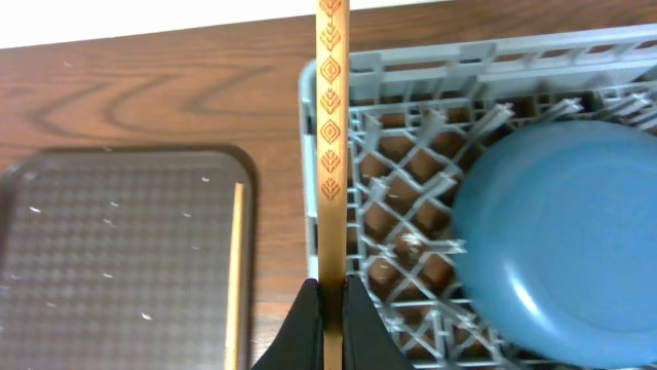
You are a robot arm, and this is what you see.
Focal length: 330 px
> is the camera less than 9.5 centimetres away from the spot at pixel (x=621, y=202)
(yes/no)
no
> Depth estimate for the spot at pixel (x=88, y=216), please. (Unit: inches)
The spot at pixel (x=88, y=216) sits about 14.7 inches away.
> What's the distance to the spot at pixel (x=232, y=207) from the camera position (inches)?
14.3 inches or so.
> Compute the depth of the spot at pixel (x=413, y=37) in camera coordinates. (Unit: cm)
Looks like 38.9 centimetres.
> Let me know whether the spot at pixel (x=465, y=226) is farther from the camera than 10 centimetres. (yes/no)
yes
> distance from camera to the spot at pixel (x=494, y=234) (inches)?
9.6 inches or so.
